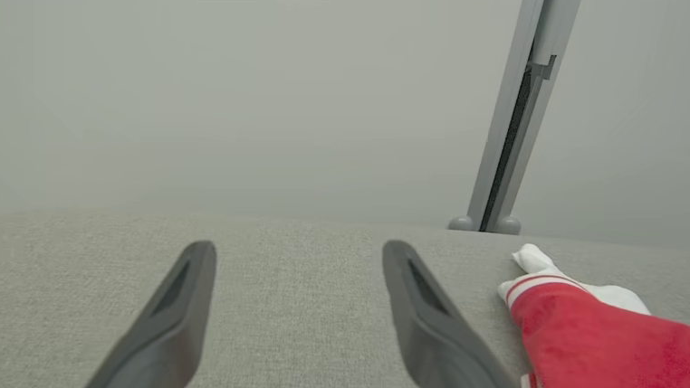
camera distance the spot at (208, 127) minus the spot at (277, 221): 264 mm
spatial distance the spot at (266, 203) to the spot at (159, 34): 297 mm
depth of the spot at (457, 200): 746 mm
range to the spot at (91, 194): 713 mm
